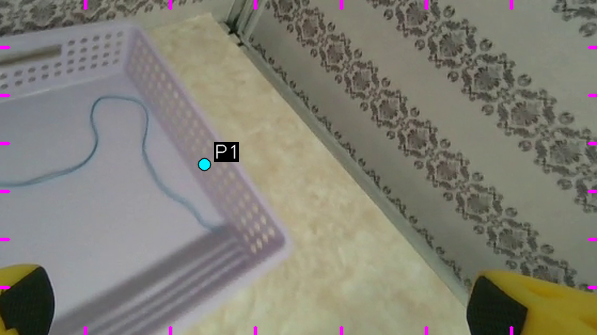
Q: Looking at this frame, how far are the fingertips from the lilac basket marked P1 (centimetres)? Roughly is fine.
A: The gap is 39 centimeters.
